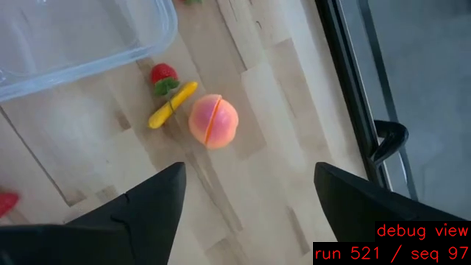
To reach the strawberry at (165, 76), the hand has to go left.
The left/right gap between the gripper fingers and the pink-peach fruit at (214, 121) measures 0.031 m to the left.
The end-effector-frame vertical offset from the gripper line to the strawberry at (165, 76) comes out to 0.023 m up.
